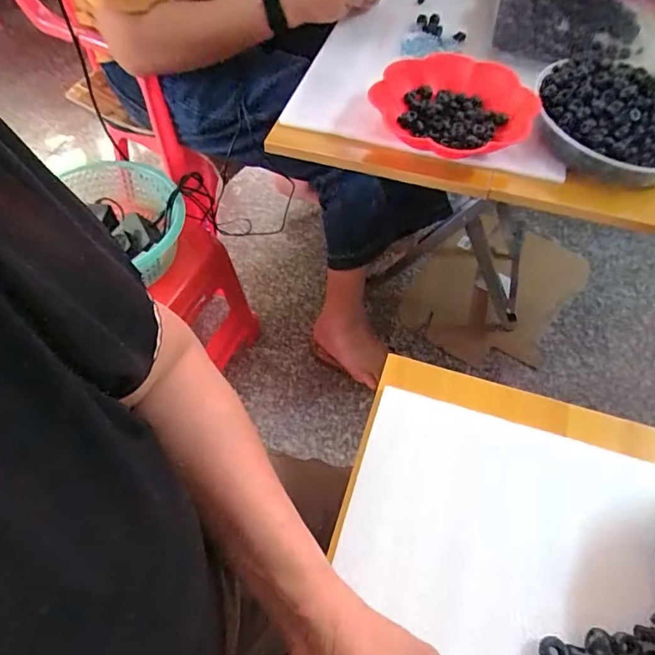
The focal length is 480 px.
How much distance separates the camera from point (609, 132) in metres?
0.584

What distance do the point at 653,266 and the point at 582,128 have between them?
2.628 feet

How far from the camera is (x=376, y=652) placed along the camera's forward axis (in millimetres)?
265

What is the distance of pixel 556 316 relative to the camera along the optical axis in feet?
3.599

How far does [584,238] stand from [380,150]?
0.866m

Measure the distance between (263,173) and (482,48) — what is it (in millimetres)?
690

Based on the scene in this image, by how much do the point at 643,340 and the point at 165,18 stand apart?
1070 millimetres

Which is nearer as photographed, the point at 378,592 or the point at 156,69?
the point at 378,592

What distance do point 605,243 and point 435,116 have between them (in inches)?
33.54

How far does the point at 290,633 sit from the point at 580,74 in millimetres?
717

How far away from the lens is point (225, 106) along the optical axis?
31.86 inches

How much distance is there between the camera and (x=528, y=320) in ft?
3.569

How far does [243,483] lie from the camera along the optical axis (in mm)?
320

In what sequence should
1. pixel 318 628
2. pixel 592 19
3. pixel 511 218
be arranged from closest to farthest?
pixel 318 628, pixel 592 19, pixel 511 218

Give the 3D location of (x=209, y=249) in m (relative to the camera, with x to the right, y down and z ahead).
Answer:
(-0.203, -0.134, 0.823)

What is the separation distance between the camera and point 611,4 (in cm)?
82.6

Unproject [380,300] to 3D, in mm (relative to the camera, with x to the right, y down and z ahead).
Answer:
(128, -65, 1148)

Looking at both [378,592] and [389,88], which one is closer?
[378,592]

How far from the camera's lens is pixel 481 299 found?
115.6 centimetres

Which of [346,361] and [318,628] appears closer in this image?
[318,628]

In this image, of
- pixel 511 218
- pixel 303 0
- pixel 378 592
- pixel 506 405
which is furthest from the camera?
pixel 511 218

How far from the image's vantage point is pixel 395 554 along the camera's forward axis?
0.350m

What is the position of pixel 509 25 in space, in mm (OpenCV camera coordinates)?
(302, -501, 805)
